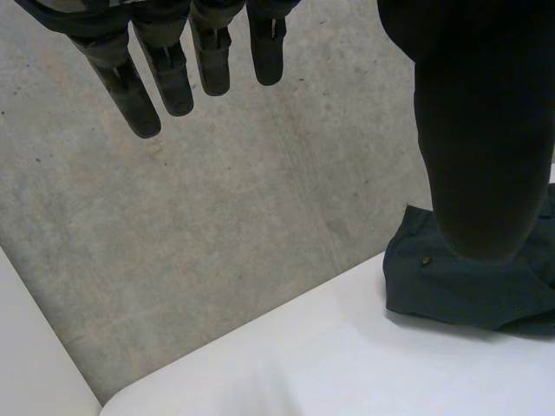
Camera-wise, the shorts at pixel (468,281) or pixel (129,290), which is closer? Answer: The shorts at pixel (468,281).
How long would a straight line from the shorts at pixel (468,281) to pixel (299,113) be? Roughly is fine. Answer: 45 centimetres.
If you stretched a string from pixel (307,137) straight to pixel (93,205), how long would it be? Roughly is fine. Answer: 44 centimetres.
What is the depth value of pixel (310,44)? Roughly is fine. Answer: 70 centimetres.
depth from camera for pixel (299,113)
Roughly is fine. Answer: 71 centimetres.
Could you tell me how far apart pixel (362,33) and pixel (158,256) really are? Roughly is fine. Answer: 63 centimetres.
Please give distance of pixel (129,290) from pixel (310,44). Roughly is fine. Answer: 62 centimetres.
